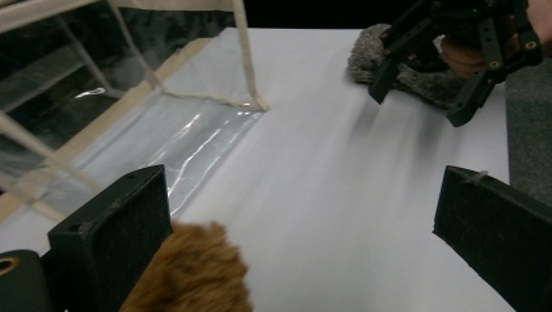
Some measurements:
Seen from the camera, the bag at x=161, y=130 lies at a depth of 0.407 m.
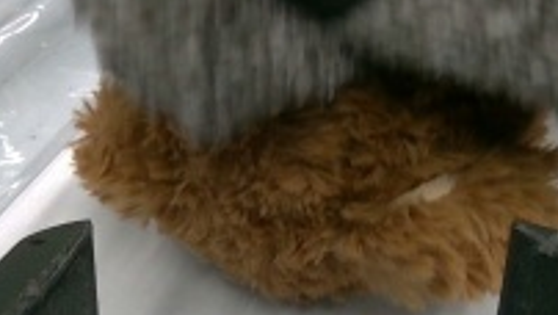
Seen from the camera, the grey cloth at x=435, y=12 lies at a depth of 0.128 m.
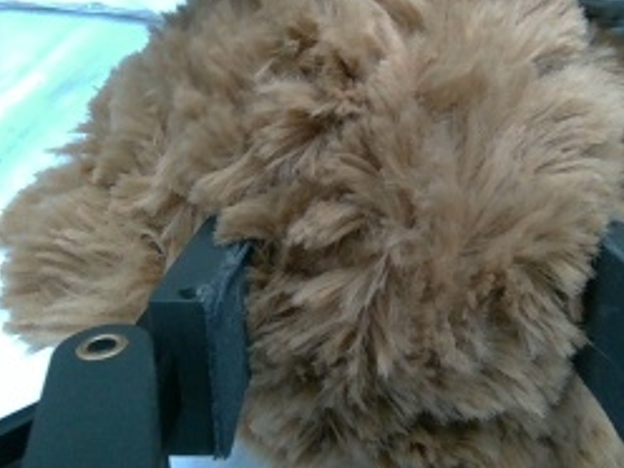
Seen from the camera, the brown fur at x=406, y=192 lies at a depth of 0.079 m.
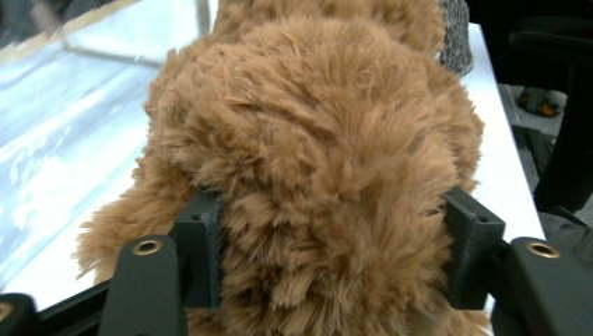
Seen from the camera, the brown plush at x=313, y=161 lies at a depth of 0.070 m.
